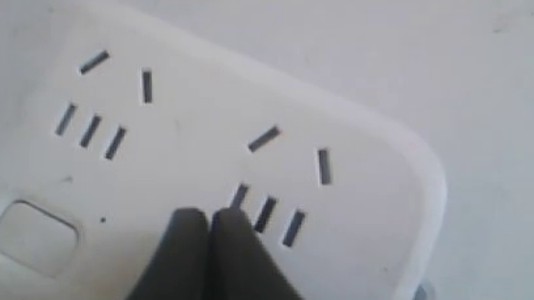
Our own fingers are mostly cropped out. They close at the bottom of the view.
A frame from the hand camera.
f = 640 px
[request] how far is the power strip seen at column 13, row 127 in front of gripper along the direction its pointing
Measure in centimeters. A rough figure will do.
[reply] 3 centimeters.
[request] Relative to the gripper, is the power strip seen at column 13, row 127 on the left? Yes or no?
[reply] Yes.
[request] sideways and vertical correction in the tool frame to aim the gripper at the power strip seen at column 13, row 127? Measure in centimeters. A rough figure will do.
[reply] 4 centimeters left and 2 centimeters up.
